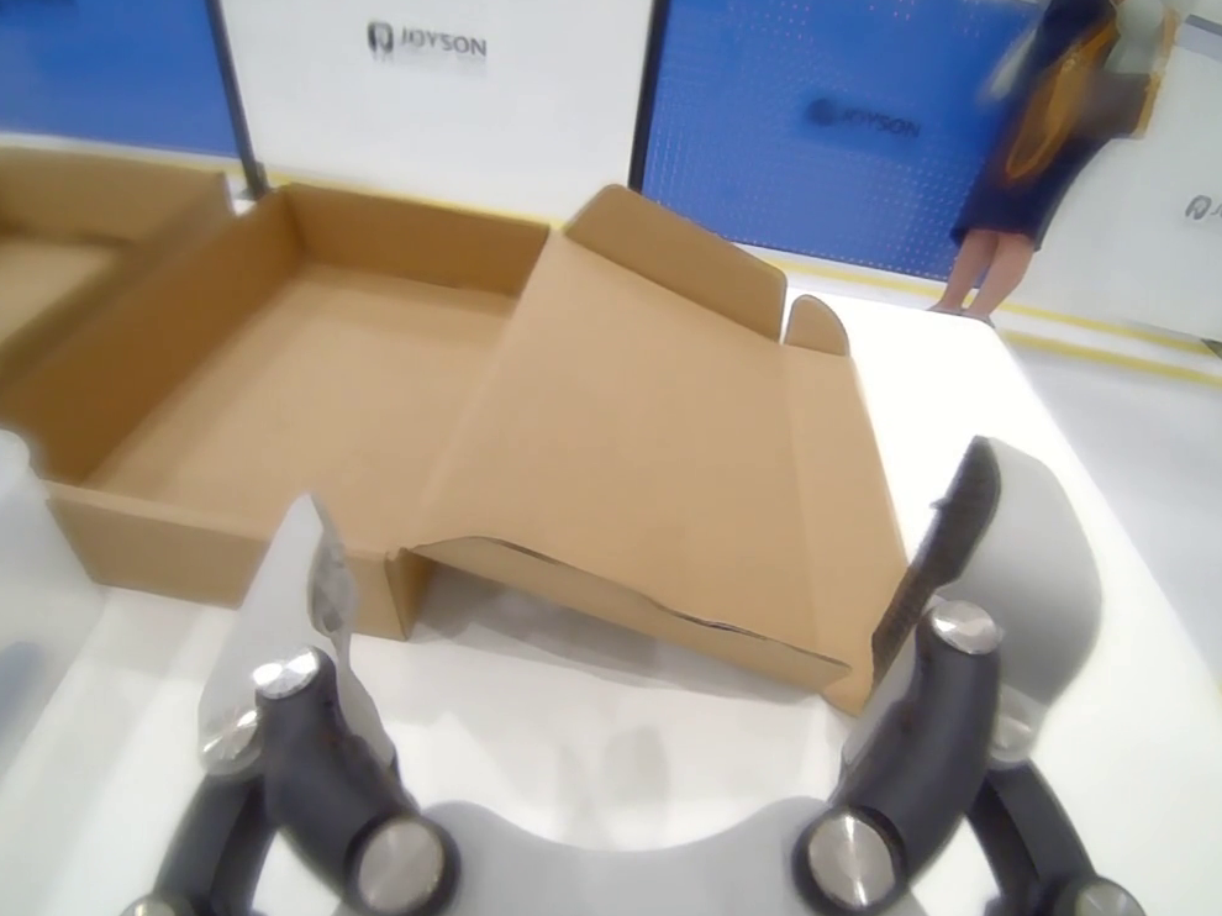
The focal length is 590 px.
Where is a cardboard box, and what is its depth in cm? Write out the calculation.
Position in the image: (593, 417)
Edges: (67, 340), (881, 473)
Apparent span = sqrt((881 - 67)**2 + (473 - 340)**2) = 825 px
True span ~ 49.0 cm
Distance from the camera = focal length * true span / apparent span = 590 * 49.0 / 825 = 35.0 cm
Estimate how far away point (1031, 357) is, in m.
2.41
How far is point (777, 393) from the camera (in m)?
0.45
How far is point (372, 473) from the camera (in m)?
0.35
